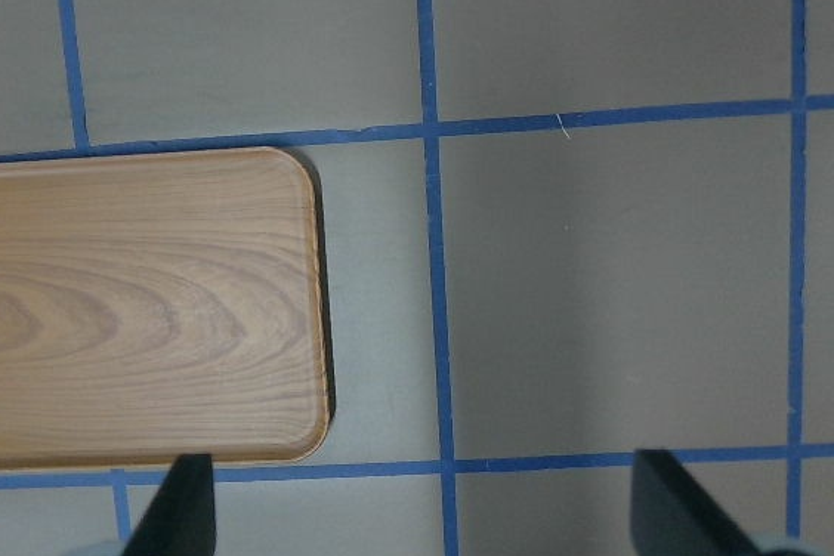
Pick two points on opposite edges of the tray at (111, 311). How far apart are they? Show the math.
Actual span ≈ 22.9 cm
Edge pixels: (102, 156), (119, 466)
Span in the image = √((119 − 102)² + (466 − 156)²) = 310 px
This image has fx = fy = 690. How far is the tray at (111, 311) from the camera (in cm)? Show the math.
Depth = focal length × actual span / span in the image = 690 × 22.9 / 310 = 51.0 cm
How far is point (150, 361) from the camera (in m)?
0.50
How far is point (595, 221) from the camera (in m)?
0.47
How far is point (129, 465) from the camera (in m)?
0.51
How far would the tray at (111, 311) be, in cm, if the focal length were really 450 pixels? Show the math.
Depth = focal length × actual span / span in the image = 450 × 22.9 / 310 = 33.2 cm
